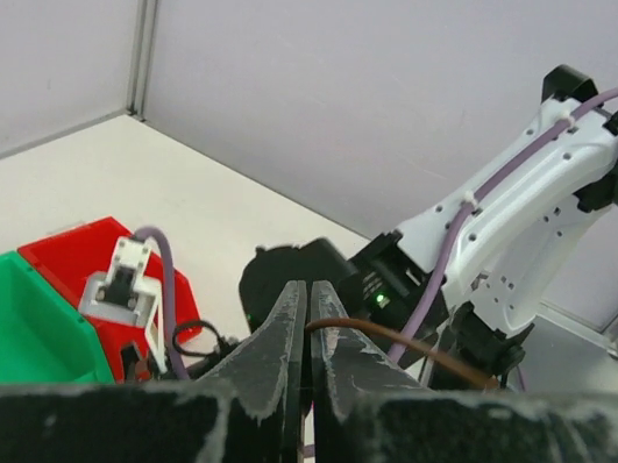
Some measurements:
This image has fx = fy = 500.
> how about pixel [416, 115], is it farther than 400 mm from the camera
Yes.
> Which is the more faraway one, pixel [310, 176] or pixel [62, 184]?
Pixel [310, 176].
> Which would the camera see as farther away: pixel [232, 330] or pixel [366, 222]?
Pixel [366, 222].
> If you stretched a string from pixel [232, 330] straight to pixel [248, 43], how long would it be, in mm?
543 mm.
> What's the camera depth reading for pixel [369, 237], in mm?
1002 mm.
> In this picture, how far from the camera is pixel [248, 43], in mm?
913 mm.
